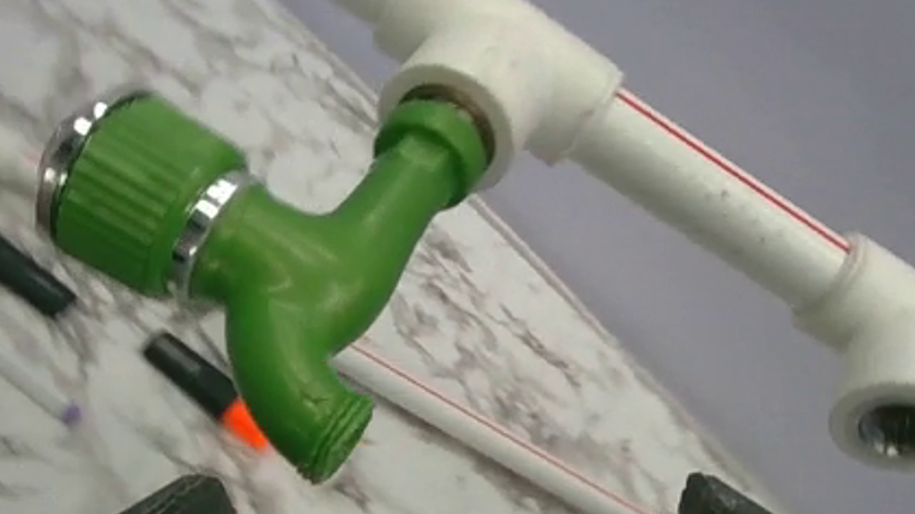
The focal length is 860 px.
In the picture, is moving to the open tee seen at (903, 410) from the centre a move away from or towards the right edge?
Answer:
towards
If you cut out the open tee seen at (903, 410) and the green faucet seen at (273, 260) and pasted them in a row keeping their left-to-right order, which would be leftmost, the green faucet seen at (273, 260) or the open tee seen at (903, 410)?
Answer:
the green faucet
Which side of the white tee fitting seen at (499, 72), right or left as the camera sees it, would you poke so that it slides farther from the green faucet seen at (273, 260)?
Answer:
left
Raising the minimum range of a depth filter until one of the green faucet seen at (273, 260) or the open tee seen at (903, 410) is dropped, which goes first?
Answer:
the green faucet
